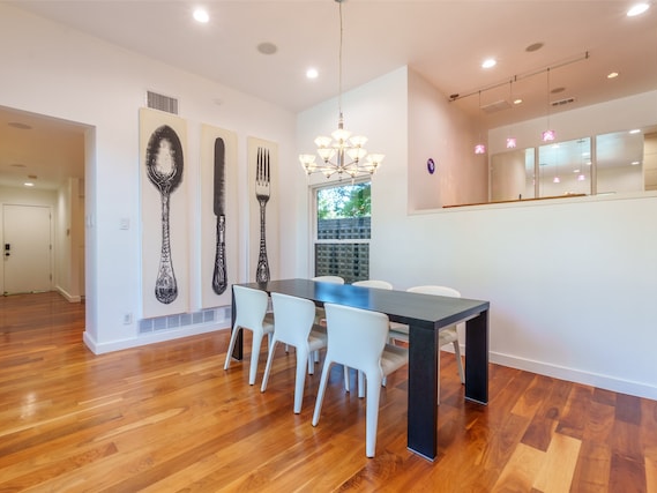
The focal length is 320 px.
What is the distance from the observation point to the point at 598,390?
109 inches

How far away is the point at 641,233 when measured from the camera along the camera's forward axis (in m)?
2.66

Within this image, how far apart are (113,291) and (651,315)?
5.02 meters

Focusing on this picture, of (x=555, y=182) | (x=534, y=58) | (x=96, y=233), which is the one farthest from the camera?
(x=555, y=182)

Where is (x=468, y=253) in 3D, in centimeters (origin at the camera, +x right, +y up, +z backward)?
(152, -8, -357)

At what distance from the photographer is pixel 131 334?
140 inches

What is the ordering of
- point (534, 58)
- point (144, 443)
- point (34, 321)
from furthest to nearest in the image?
point (34, 321)
point (534, 58)
point (144, 443)

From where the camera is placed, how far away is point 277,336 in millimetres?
2554

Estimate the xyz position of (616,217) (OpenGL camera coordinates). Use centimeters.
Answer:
(237, 24, -276)

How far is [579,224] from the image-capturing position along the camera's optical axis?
2923 mm

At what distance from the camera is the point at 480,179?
19.7 ft

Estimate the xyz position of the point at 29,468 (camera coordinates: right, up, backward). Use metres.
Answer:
(-1.60, -1.19, -1.62)

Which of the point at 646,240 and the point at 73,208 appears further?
the point at 73,208

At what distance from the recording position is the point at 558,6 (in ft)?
9.94

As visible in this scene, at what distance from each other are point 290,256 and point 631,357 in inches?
162

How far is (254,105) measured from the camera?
4.73 m

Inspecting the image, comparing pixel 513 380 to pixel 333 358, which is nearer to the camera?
pixel 333 358

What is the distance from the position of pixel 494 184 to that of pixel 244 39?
500cm

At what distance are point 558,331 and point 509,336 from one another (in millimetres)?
407

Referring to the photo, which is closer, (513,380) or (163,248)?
(513,380)

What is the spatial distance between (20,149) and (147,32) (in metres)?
3.40

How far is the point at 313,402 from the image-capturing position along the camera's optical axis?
2.44 meters

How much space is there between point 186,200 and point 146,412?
2551mm
